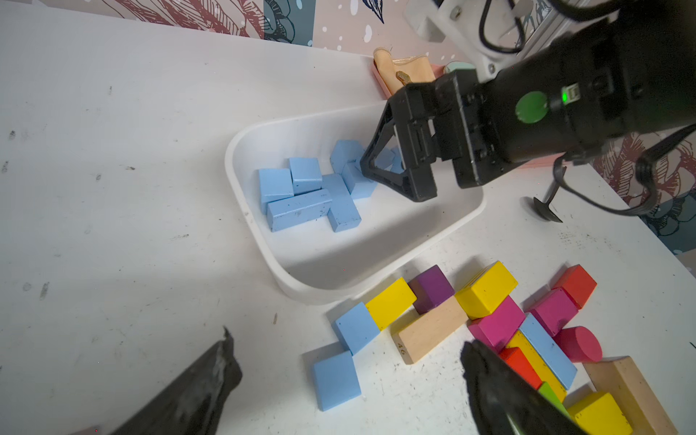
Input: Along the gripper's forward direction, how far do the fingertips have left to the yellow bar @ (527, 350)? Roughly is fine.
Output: approx. 0.09 meters
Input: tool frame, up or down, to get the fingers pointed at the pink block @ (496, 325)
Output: down
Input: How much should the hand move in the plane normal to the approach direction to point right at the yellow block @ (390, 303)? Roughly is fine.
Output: right 0.04 meters, down 0.08 meters
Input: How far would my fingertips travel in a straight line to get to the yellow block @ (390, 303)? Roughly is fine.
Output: approx. 0.14 meters
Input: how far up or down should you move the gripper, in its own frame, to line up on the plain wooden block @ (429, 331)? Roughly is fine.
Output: down 0.10 meters
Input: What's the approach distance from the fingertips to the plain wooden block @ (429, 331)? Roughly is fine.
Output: approx. 0.09 meters
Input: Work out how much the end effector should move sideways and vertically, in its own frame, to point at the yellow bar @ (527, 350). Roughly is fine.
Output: right 0.18 meters, down 0.13 meters
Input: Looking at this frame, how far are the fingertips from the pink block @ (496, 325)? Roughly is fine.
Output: approx. 0.21 meters
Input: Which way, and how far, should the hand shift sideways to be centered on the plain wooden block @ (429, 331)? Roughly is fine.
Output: right 0.07 meters
